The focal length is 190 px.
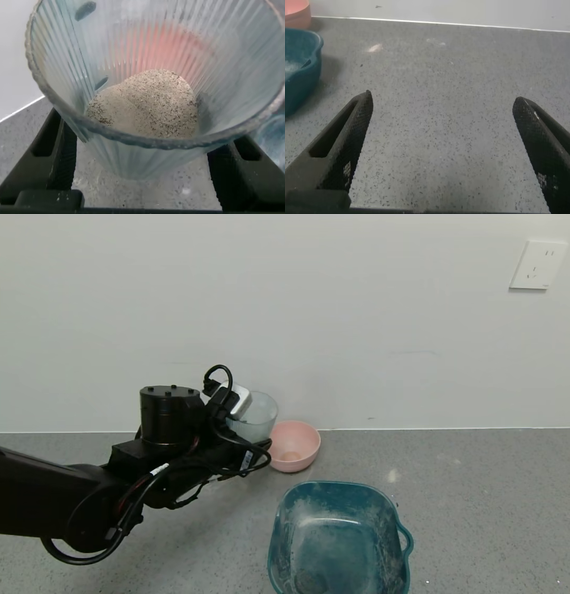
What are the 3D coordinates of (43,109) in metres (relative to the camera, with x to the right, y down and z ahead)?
(-0.201, 0.004, 0.371)

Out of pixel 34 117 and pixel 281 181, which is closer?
pixel 281 181

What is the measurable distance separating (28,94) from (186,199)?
340 millimetres

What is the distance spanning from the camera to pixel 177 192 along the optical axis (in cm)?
26.3

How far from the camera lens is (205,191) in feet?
0.85

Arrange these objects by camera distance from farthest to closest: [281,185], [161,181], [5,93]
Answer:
[5,93]
[161,181]
[281,185]

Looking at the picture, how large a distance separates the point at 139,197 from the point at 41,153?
0.22m

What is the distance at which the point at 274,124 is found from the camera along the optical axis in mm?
208

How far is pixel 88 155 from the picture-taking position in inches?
12.20

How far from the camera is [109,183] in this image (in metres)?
0.28

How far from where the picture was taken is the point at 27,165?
0.225ft

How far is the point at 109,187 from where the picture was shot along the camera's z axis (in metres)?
0.28

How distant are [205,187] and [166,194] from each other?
2.07 inches

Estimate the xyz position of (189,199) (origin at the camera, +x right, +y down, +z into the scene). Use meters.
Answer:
(0.060, 0.121, 0.257)

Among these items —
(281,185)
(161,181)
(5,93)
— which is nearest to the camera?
(281,185)

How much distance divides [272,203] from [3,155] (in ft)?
1.37

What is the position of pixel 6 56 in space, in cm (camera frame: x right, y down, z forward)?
(-22.3, -8.2, 29.0)

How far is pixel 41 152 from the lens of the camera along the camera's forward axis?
7.7 cm

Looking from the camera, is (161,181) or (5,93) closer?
(161,181)

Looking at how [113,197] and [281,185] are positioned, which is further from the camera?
[113,197]

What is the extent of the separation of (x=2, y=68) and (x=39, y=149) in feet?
1.01

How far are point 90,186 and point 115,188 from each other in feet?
0.13

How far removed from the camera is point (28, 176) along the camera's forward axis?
66mm
